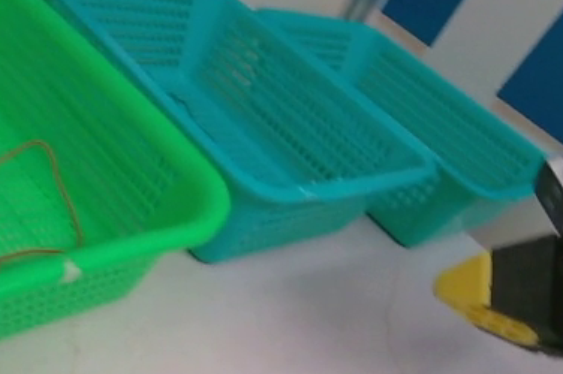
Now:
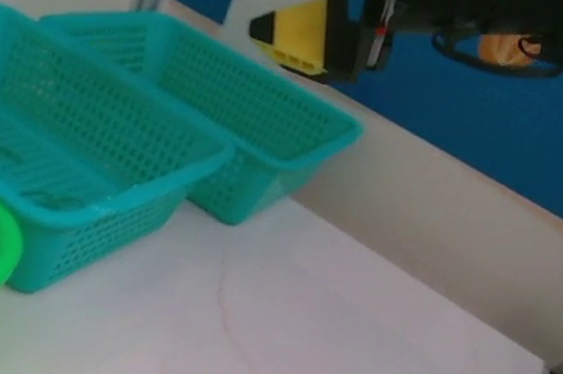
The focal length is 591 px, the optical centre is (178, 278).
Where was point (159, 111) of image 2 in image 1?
[361, 116]
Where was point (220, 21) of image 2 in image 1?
[429, 43]
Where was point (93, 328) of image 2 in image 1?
[261, 311]
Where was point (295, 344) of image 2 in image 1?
out of view
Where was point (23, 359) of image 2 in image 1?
[193, 323]
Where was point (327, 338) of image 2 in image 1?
out of view
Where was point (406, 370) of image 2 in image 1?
out of view
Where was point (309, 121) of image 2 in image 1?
[505, 160]
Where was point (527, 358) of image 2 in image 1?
out of view
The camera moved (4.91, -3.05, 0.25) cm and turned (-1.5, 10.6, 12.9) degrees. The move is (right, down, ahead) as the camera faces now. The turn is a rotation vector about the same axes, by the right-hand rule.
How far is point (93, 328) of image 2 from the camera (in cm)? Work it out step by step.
Match in image 1: (261, 311)
Lens distortion: small
With the camera's turn undone = (261, 311) rotated by (1.5, -10.6, -12.9) degrees = (155, 288)
Parallax in x = 155 - 93 = 62 px
Pixels from centre = 155 - 178 = -23 px
Depth = (focal length * move right - pixels from centre * move ahead) / parallax = (591 * 4.91 - (-23) * 0.25) / 62 = (2901.81 - (-5.75)) / 62 = 2907.56 / 62 = 46.9 cm
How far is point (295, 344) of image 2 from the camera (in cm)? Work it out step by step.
Match in image 1: out of view, so can't triangulate
Estimated depth ≈ 53.0 cm
